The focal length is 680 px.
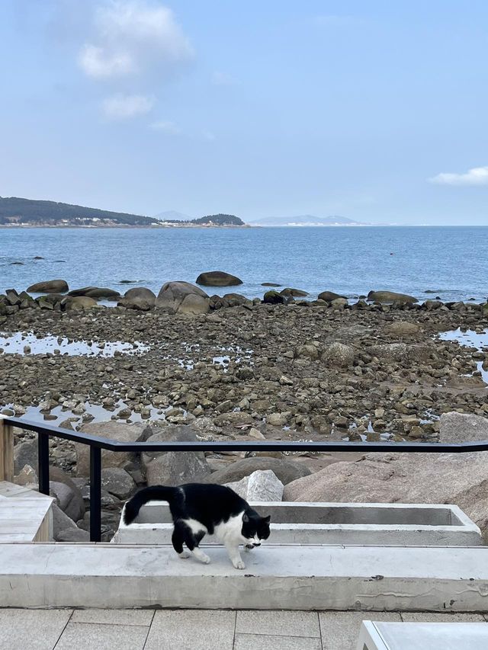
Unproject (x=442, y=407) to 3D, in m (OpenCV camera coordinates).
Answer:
(3.91, 1.62, 13.48)

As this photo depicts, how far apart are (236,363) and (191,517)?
43.8 feet

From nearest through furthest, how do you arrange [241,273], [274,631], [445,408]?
[274,631] → [445,408] → [241,273]

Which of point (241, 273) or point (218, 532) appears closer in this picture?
point (218, 532)

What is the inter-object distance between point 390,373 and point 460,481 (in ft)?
35.0

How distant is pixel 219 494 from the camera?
130 inches

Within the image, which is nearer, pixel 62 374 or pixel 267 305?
pixel 62 374

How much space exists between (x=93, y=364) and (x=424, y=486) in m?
12.3

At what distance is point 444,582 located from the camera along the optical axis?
331 centimetres

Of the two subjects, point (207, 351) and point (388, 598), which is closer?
point (388, 598)

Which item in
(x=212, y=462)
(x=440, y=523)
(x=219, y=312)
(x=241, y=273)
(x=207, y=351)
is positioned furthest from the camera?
(x=241, y=273)

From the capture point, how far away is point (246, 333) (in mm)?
20891

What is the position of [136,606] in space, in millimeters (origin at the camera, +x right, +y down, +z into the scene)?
(-522, 1362, 3312)

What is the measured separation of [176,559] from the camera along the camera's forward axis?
3473 millimetres

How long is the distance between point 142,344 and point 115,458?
1123cm

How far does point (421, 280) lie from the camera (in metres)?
57.9

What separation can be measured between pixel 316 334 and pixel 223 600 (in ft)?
58.4

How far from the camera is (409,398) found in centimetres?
1396

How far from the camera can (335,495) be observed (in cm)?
572

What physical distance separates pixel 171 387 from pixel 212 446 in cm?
1034

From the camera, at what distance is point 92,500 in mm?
4441

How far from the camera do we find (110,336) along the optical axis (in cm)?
2102

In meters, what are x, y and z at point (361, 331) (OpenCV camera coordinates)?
(3.60, 0.19, 21.06)
